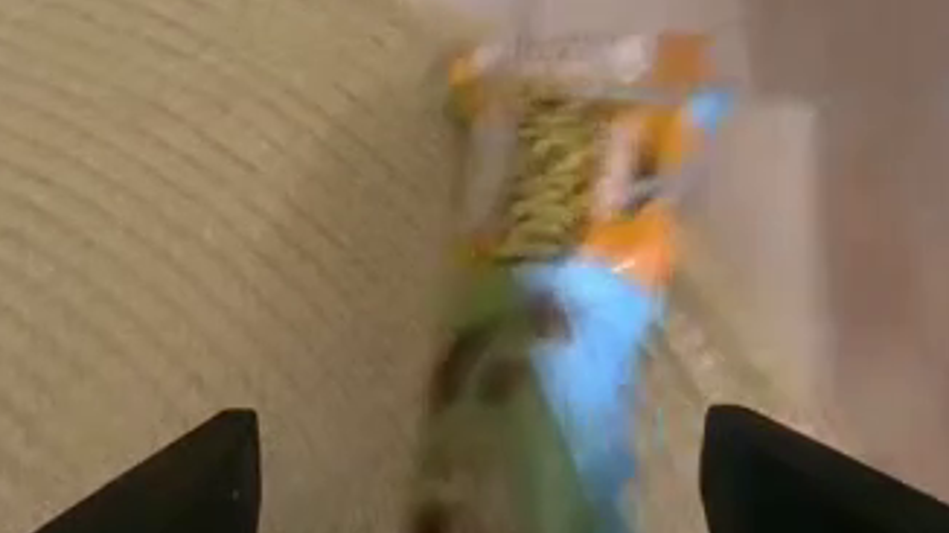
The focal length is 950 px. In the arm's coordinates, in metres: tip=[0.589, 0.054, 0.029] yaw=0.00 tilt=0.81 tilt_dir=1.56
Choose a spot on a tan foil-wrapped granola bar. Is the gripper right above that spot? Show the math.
Tan foil-wrapped granola bar: pixel (566, 281)
Where the gripper would land: (487, 443)
Gap right in the image ≈ 0.010 m
Gap up in the image ≈ 0.021 m
Image right, in the arm's axes = (cos(yaw), sin(yaw)) = (cos(0.00), sin(0.00)) = (1.000, 0.000)
Image up, in the arm's axes = (-sin(yaw), cos(yaw)) = (0.000, 1.000)
Move = gap right × image right + gap up × image up = 0.010 × (1.000, 0.000) + 0.021 × (0.000, 1.000) = (0.010, 0.021) m
Target = tip + move = (0.589, 0.054) + (0.010, 0.021) = (0.599, 0.075) m
Distance to move = √(0.010² + 0.021²) = 0.023 m
Lined up (within 0.02 m)? 0.023 ≥ 0.02, so no
